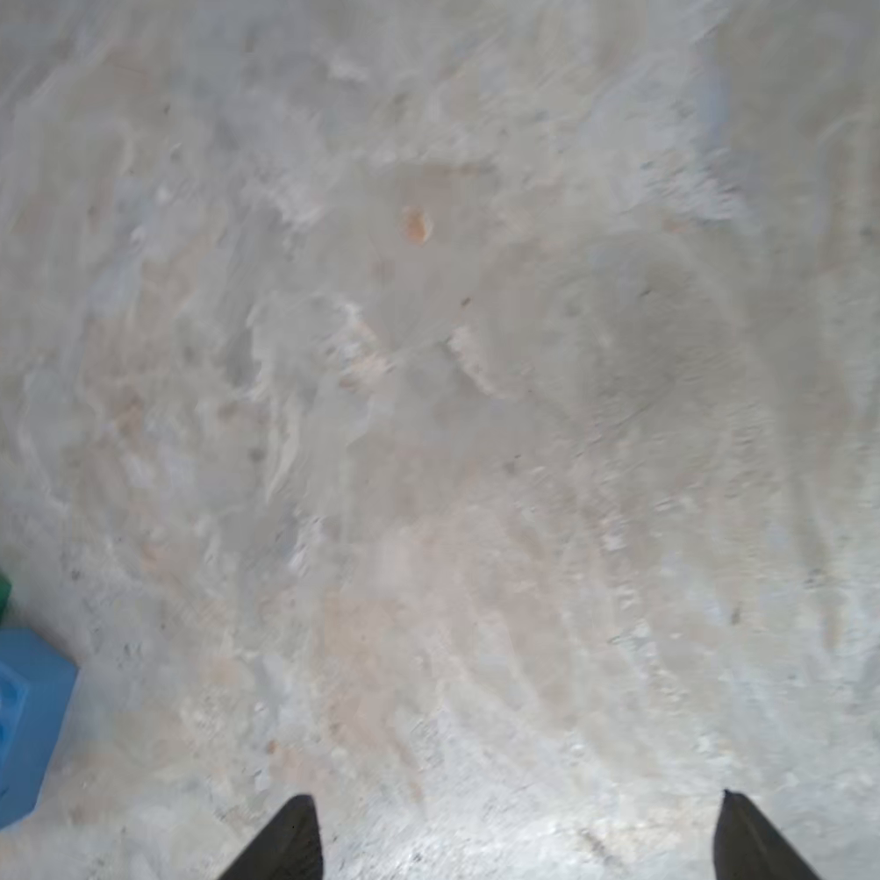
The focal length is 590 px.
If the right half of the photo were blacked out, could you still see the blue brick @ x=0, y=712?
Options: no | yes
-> yes
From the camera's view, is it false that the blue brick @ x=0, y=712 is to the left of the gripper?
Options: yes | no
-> no
